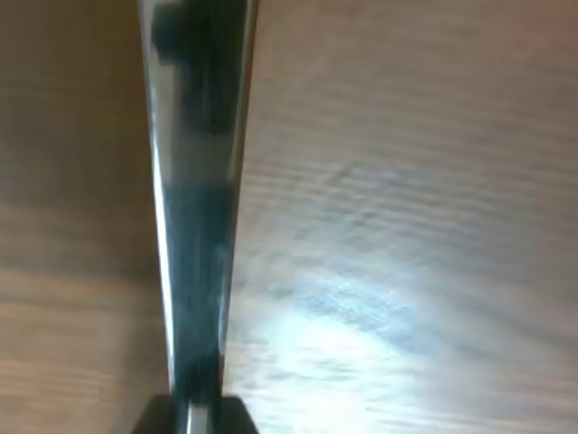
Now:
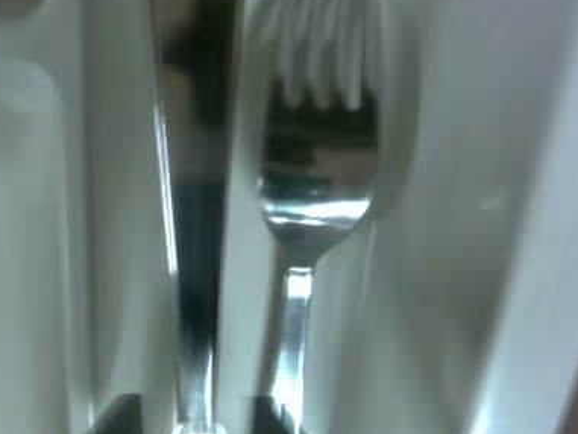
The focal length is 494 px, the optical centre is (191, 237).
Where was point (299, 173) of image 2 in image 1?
out of view
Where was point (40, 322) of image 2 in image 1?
out of view
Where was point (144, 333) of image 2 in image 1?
out of view
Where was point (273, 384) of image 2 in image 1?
out of view
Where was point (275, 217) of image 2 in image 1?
out of view
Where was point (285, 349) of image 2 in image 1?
out of view
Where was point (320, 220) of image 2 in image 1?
out of view
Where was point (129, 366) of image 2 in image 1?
out of view
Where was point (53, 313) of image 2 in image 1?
out of view
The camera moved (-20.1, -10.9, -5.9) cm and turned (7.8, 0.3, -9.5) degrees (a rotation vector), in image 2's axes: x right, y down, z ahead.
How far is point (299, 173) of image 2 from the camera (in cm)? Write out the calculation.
Same point in image 1: out of view, so can't triangulate
Estimated depth: about 11.7 cm
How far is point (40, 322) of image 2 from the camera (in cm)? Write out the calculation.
Same point in image 1: out of view, so can't triangulate
Estimated depth: about 15.3 cm
